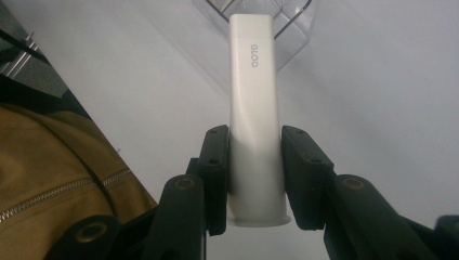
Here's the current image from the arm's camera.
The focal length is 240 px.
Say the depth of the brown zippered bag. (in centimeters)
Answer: 25.9 cm
